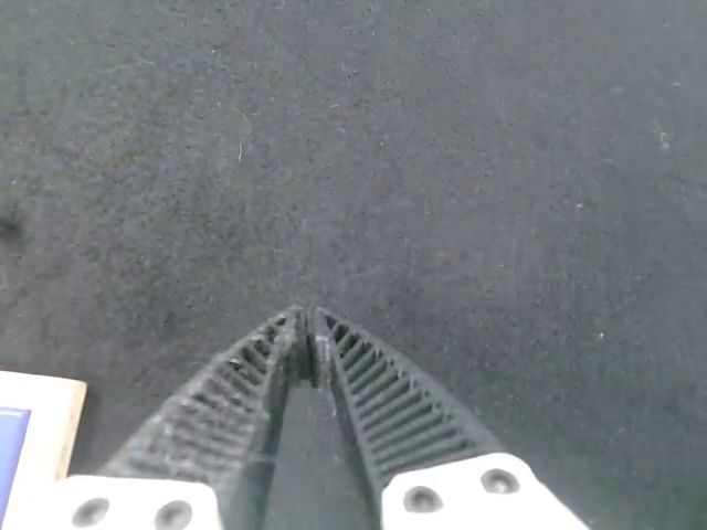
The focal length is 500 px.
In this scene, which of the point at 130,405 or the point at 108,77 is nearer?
the point at 130,405

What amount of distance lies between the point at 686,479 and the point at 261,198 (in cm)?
17.2

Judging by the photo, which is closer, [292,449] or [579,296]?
[292,449]

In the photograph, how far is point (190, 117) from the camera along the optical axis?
185 millimetres

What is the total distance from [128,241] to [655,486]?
0.630ft

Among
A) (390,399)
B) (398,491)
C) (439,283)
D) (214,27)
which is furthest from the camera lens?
(214,27)

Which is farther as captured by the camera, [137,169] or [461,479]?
[137,169]

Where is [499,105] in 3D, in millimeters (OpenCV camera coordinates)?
(61, -61, 200)

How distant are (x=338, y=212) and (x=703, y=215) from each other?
141 millimetres

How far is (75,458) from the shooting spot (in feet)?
0.493

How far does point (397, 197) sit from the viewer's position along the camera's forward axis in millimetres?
184

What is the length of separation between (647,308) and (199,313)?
158 millimetres

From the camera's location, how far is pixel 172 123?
0.184 meters

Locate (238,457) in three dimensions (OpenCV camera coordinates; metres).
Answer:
(-0.018, 0.033, 0.084)

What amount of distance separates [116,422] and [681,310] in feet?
0.642

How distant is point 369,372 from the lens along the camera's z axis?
0.107 m

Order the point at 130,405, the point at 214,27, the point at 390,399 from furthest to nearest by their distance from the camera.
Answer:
the point at 214,27 > the point at 130,405 > the point at 390,399

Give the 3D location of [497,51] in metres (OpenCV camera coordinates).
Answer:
(0.062, -0.085, 0.207)

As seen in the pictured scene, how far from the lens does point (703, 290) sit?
185mm

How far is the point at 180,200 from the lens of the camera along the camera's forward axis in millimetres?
176

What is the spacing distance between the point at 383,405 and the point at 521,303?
9.7 cm

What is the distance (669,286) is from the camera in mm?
184

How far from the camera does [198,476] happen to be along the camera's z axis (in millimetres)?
80
